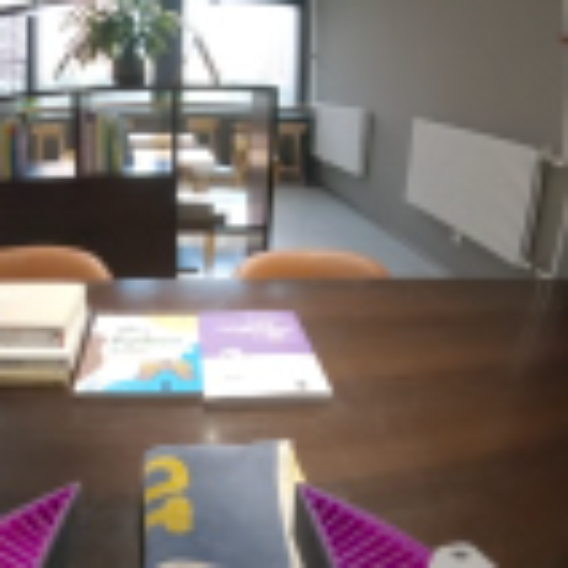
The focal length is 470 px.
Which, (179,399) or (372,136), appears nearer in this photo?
(179,399)

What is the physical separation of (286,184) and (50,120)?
10.030ft

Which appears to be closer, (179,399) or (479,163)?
(179,399)

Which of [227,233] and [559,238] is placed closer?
[227,233]

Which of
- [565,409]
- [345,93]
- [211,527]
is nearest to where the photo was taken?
[211,527]

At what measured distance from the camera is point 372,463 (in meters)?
0.560

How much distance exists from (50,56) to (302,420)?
608.4cm

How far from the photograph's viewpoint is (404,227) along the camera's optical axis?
13.321 ft

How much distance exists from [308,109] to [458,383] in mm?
5656

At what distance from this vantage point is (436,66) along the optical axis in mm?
3218

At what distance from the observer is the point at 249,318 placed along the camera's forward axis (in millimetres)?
853

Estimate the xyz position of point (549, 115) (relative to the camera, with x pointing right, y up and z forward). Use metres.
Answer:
(1.553, 0.941, 2.187)

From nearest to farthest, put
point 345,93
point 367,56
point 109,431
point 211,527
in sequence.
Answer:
point 211,527 → point 109,431 → point 367,56 → point 345,93

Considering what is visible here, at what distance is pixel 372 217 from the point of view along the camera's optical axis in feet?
15.332

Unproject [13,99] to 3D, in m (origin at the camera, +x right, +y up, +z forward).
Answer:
(-0.983, 0.730, 1.466)

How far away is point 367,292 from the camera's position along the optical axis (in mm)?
1070

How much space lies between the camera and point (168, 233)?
1.738 m

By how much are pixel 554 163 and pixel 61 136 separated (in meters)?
4.959

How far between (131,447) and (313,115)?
5.738 metres

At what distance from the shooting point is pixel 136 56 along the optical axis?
156.4cm

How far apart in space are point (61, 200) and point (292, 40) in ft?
16.561

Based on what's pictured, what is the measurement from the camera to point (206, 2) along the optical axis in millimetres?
5136

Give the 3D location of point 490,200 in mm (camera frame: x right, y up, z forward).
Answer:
(1336, 528, 2747)
